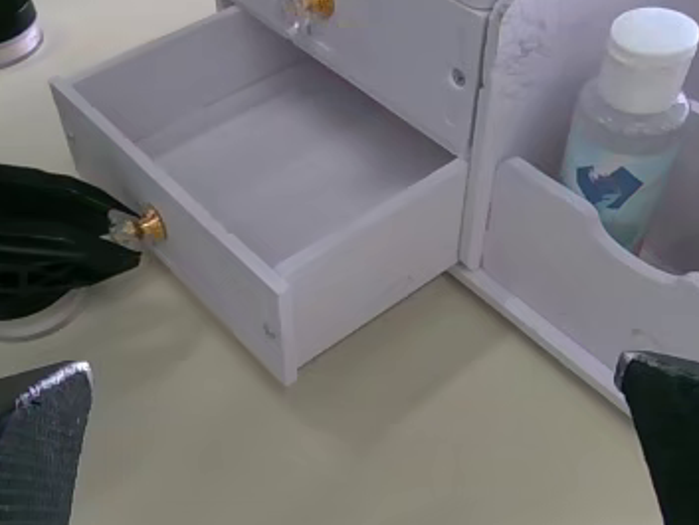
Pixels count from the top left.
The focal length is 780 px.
Based on the photo, the length of the bottle at (634, 109) is estimated at 6.0 cm.
From the viewpoint of this photo, the bottle at (634, 109) is 21.6 cm away.
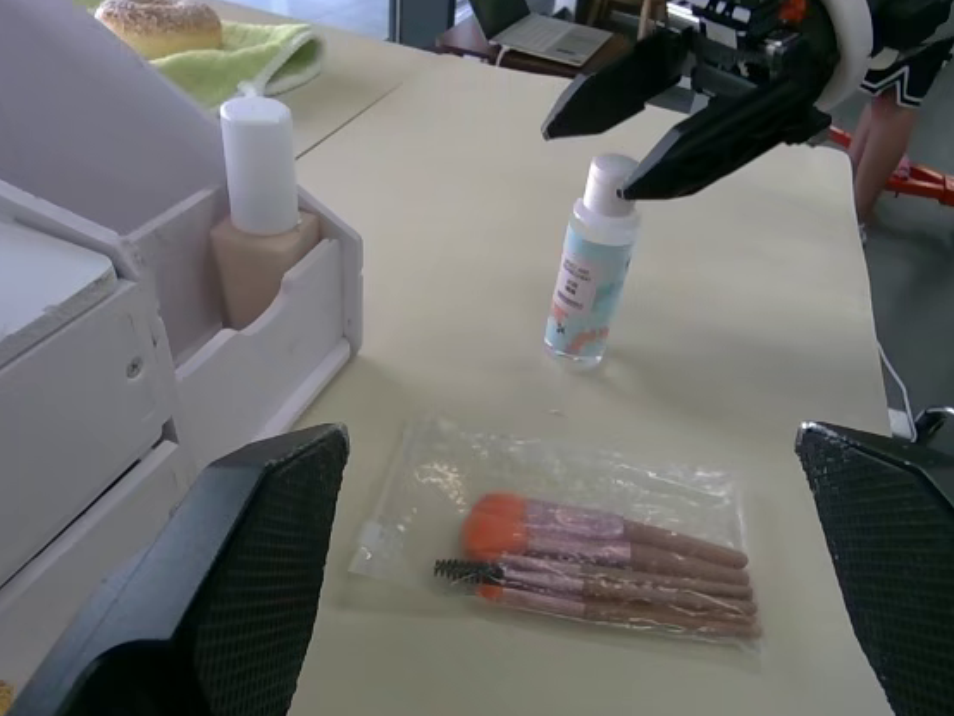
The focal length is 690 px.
Based on the photo, the length of the white cap at (259, 152) is estimated at 4.8 cm.
From the viewpoint of this photo, the white cap at (259, 152) is 24.0 cm away.
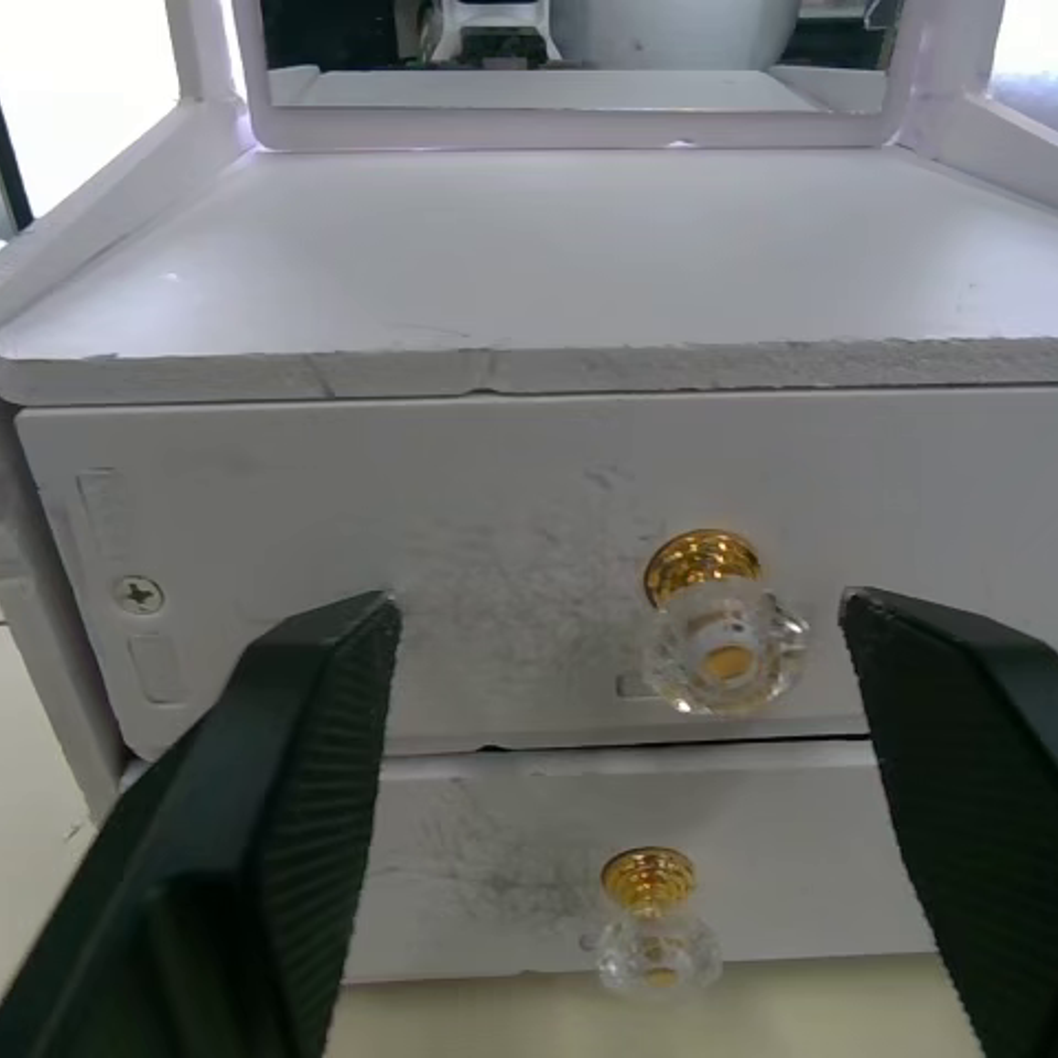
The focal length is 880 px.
From the viewpoint of this photo, the knob at (726, 649) is 9.4 cm away.
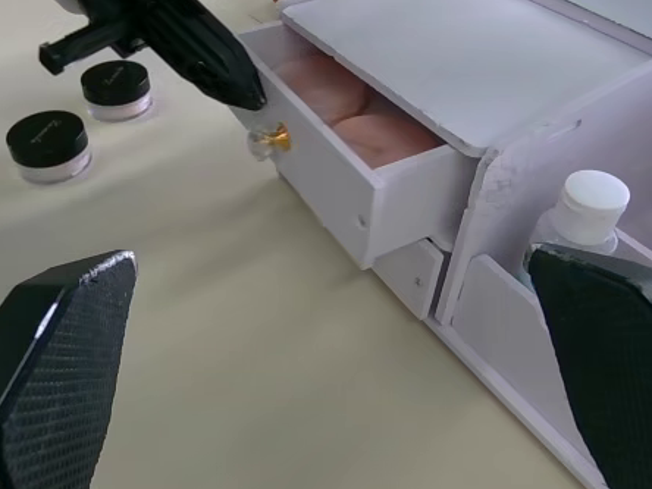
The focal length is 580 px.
From the viewpoint of this photo, the compact at (118, 90) is 44.3 cm away.
